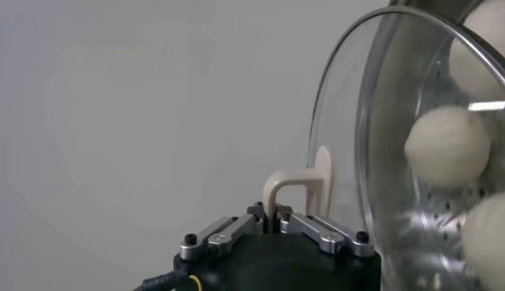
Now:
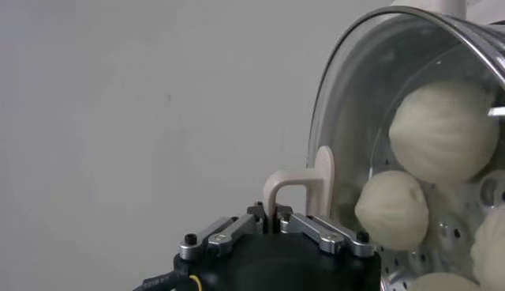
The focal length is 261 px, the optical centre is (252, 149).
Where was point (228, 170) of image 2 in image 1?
[263, 136]
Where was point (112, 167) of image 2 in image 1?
[151, 134]
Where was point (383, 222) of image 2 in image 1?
[439, 154]
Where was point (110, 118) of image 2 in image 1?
[149, 87]
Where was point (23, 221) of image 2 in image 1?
[71, 187]
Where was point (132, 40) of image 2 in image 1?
[170, 11]
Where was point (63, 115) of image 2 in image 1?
[106, 86]
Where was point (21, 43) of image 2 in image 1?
[69, 18]
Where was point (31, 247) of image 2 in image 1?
[79, 211]
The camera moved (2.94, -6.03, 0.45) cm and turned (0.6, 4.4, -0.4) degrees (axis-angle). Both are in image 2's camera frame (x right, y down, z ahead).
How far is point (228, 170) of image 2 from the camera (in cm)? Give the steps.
In image 1: (263, 136)
Lens distortion: small
With the camera's turn undone = (263, 136) rotated by (-0.6, -4.4, 0.4) degrees = (243, 139)
Parallax in y = 139 - 170 = -31 px
Pixels from centre = 139 - 149 = -10 px
Depth = (focal length * move down - pixels from centre * move ahead) / parallax = (261 * (-6.03) - (-10) * 0.45) / (-31) = (-1573.83 - (-4.5)) / (-31) = -1569.33 / (-31) = 50.6 cm
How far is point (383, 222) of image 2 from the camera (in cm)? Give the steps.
In image 1: (439, 154)
Lens distortion: small
With the camera's turn undone = (439, 154) rotated by (-0.6, -4.4, 0.4) degrees = (410, 158)
Parallax in y = 158 - 222 = -64 px
Pixels from centre = 158 - 149 = 9 px
Depth = (focal length * move down - pixels from centre * move ahead) / parallax = (261 * (-6.03) - 9 * 0.45) / (-64) = (-1573.83 - 4.05) / (-64) = -1577.88 / (-64) = 24.7 cm
